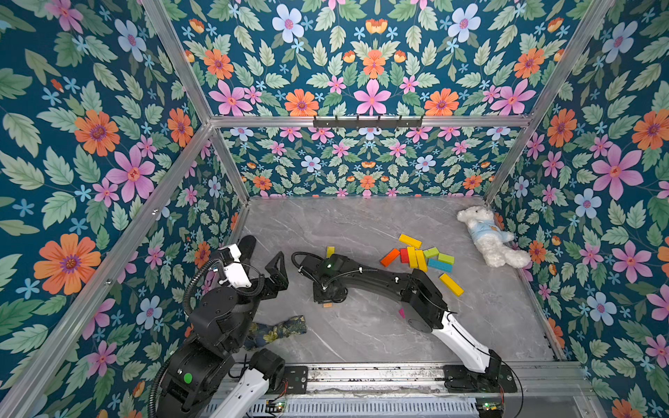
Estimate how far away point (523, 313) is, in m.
0.883
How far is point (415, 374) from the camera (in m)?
0.762
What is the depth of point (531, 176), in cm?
98.0
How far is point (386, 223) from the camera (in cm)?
113.4
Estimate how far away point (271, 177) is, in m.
1.168
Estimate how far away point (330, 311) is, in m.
0.892
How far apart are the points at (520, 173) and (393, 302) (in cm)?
83.8
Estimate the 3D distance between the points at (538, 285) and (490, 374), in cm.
50.1
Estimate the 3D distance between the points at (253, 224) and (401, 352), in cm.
78.8
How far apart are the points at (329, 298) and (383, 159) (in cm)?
63.1
